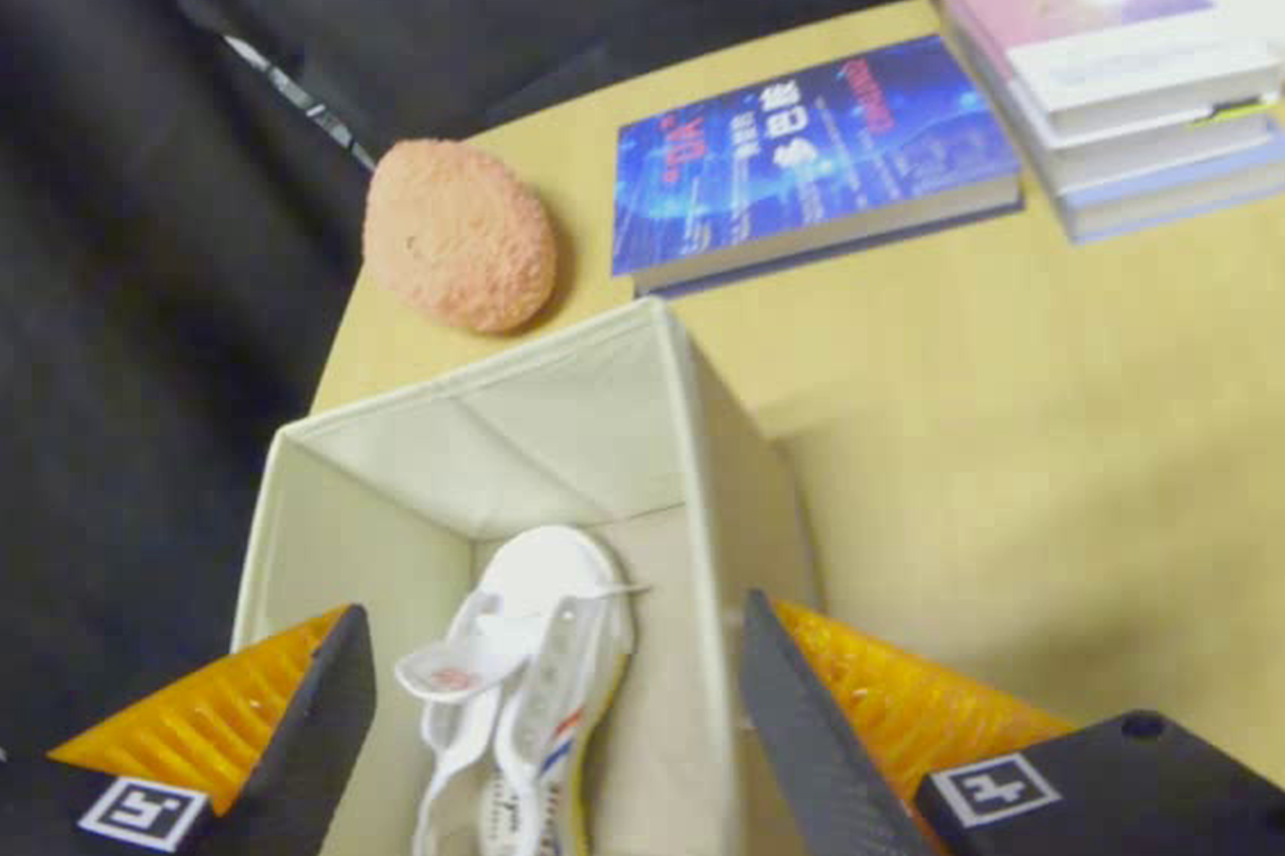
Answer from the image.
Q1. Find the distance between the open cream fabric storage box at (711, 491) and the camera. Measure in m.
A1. Around 0.200 m.

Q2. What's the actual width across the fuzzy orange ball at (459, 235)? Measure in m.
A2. About 0.150 m across.

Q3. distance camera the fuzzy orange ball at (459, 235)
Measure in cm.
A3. Roughly 49.4 cm from the viewpoint.

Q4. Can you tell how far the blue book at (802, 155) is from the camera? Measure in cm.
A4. Roughly 44.7 cm.

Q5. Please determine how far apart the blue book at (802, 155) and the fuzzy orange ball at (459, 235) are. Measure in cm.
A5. I get 23.4 cm.

